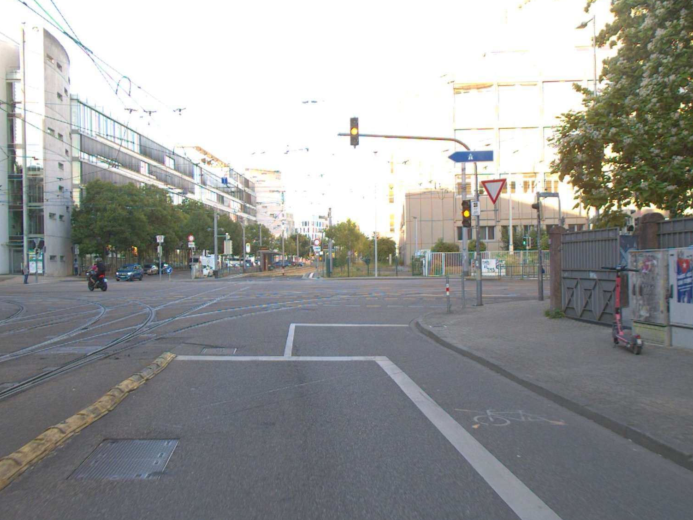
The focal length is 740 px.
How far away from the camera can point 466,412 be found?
308 inches

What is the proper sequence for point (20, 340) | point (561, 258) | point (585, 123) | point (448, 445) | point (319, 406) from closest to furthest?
point (448, 445)
point (319, 406)
point (20, 340)
point (561, 258)
point (585, 123)

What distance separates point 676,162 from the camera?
18.6 metres

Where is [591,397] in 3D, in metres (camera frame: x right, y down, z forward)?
(2.70, 1.44, 8.22)

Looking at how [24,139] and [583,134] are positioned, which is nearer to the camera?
[583,134]

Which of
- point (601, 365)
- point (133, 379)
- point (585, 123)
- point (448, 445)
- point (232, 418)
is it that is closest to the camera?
point (448, 445)

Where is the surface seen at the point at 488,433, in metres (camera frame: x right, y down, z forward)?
(1.30, 1.51, 6.81)

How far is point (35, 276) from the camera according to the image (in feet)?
255

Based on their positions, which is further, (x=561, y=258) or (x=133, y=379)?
(x=561, y=258)

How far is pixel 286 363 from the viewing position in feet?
37.7

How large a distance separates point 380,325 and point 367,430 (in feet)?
35.9

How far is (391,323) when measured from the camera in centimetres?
1893

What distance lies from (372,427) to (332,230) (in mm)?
63214

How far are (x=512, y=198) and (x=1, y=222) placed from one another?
54365mm

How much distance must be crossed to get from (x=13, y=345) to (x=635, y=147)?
15.3 meters

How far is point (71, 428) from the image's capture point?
6.61 m

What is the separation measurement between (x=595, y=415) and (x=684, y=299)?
414 centimetres

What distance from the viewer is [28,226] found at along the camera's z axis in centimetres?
7789

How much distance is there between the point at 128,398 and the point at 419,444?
12.1ft

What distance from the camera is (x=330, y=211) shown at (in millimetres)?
75997

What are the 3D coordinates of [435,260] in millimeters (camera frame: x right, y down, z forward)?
(8104, -11, 67529)

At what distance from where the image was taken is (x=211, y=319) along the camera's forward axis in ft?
64.9
